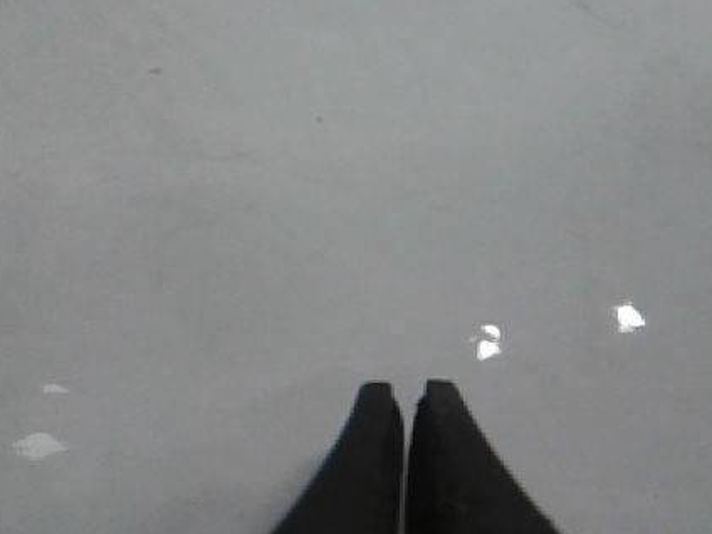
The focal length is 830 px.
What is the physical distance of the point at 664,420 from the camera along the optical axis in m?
0.145

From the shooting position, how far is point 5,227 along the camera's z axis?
15.6 cm

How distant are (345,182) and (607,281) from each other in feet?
0.165

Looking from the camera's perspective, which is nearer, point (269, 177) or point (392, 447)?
point (392, 447)

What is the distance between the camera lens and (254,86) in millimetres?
153

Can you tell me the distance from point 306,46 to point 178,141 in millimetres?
29

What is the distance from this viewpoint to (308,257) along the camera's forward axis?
0.151 meters

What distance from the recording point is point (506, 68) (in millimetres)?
148

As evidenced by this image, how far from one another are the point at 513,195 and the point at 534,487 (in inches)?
2.03

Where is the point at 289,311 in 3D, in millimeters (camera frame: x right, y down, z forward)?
(-12, 8, 151)

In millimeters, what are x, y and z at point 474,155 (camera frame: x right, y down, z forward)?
(22, -20, 149)

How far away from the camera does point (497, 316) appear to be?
0.148m

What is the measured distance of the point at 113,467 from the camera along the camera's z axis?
0.505ft

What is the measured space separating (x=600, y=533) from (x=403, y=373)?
4.4cm

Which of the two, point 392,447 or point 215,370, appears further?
point 215,370

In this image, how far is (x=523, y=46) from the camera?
0.148m

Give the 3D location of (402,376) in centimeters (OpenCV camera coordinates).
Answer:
(0.8, 2.0, 14.9)

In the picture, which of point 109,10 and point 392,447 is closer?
point 392,447

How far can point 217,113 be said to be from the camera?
153 millimetres

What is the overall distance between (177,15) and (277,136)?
1.17 inches

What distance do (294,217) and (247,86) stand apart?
0.026m
